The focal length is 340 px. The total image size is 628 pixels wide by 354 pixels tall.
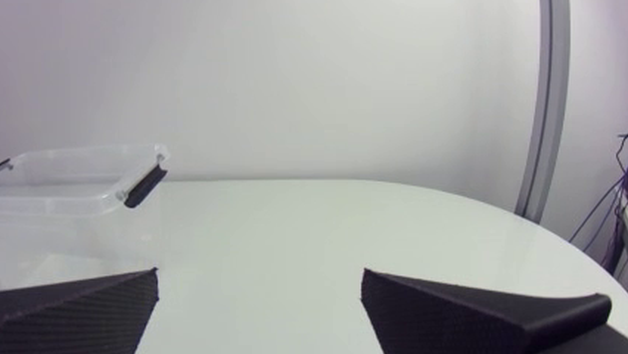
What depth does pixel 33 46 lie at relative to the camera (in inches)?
23.09

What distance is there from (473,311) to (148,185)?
34.6 centimetres

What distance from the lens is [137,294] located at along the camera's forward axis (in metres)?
0.080

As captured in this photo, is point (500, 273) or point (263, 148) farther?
point (263, 148)

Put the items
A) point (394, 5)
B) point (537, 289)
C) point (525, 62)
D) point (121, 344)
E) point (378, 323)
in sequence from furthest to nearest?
1. point (525, 62)
2. point (394, 5)
3. point (537, 289)
4. point (378, 323)
5. point (121, 344)

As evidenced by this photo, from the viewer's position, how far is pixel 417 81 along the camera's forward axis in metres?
0.747

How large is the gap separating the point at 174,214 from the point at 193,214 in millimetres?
39

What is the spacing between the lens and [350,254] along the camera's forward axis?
0.503 m

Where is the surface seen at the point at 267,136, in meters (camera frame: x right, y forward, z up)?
(-0.105, 0.760, 0.093)

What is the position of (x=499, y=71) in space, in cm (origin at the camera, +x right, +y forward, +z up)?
(49.2, 75.3, 27.5)

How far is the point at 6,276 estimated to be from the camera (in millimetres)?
294

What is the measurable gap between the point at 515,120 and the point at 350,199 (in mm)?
546

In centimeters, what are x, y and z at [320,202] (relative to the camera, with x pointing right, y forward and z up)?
(1.4, 66.9, -5.1)

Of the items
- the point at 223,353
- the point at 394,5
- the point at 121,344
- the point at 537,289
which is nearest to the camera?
the point at 121,344

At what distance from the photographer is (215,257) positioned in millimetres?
477

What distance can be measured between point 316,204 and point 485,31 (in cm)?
60.8

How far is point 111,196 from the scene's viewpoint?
0.264 m

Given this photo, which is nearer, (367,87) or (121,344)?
(121,344)

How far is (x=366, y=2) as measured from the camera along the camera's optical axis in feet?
2.187

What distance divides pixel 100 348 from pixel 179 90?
72.5 centimetres

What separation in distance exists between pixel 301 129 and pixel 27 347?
0.740 metres

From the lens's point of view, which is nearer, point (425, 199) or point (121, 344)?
point (121, 344)

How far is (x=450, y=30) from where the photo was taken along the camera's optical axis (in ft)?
2.314
